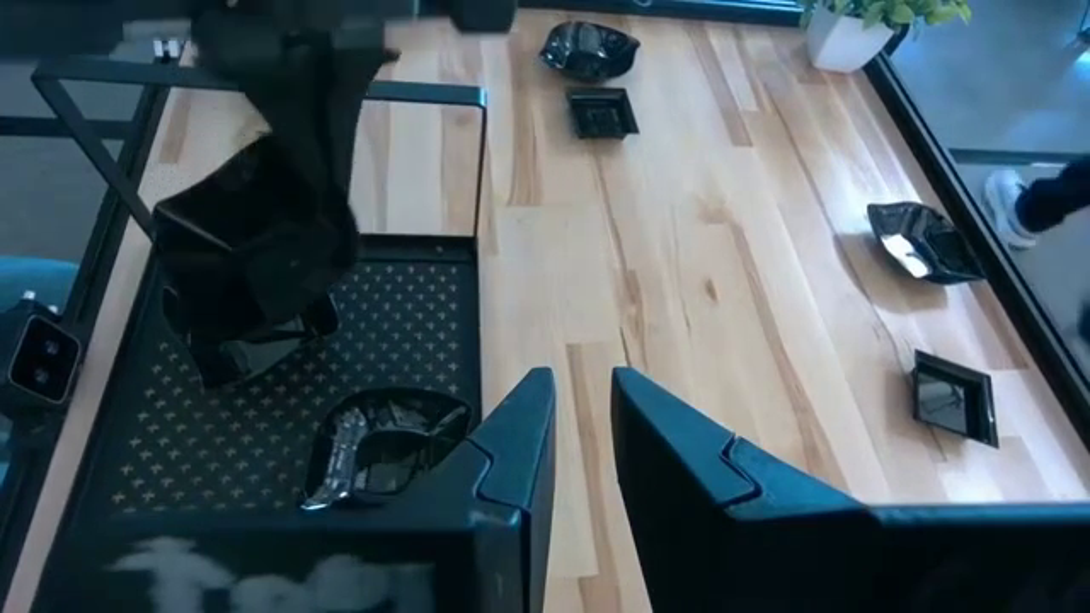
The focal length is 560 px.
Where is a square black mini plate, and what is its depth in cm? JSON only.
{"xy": [600, 104], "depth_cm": 53.2}
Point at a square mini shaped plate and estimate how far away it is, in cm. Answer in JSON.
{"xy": [951, 389], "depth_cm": 43.6}
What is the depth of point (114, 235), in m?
0.40
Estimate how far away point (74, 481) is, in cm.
31.7
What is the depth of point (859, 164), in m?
0.56
